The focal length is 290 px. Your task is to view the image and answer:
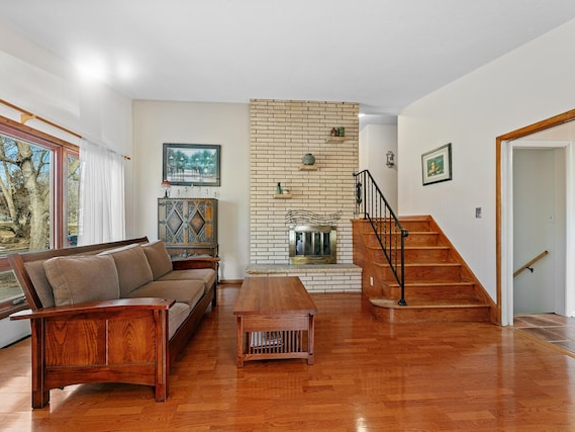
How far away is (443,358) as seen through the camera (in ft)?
7.98

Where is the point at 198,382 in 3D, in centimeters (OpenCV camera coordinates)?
(-62, 116, 203)

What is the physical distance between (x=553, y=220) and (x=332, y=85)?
3.38m

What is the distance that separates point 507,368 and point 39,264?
344 cm

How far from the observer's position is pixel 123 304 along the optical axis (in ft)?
5.84

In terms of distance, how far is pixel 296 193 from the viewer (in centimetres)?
489

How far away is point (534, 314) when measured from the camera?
375 centimetres

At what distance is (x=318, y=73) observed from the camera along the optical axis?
12.5 ft

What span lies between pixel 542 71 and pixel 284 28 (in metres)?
2.49

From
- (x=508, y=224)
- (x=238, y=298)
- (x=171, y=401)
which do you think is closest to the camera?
(x=171, y=401)

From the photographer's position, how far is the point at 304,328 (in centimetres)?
227

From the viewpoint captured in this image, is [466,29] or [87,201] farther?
[87,201]

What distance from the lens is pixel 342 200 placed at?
496 centimetres

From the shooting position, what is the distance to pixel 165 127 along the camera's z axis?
491 centimetres

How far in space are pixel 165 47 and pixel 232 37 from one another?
0.78 meters

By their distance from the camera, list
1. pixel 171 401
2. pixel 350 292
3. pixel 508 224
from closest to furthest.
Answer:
pixel 171 401 < pixel 508 224 < pixel 350 292

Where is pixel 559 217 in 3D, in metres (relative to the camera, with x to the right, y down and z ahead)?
(3.42, 0.01, 3.71)

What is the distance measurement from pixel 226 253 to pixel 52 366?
3278 millimetres

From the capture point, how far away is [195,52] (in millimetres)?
3257

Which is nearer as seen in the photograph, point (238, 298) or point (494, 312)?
point (238, 298)

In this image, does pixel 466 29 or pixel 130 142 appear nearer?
pixel 466 29

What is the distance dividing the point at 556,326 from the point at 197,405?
12.4ft

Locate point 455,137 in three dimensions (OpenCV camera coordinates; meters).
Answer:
(2.26, -1.06, 3.96)
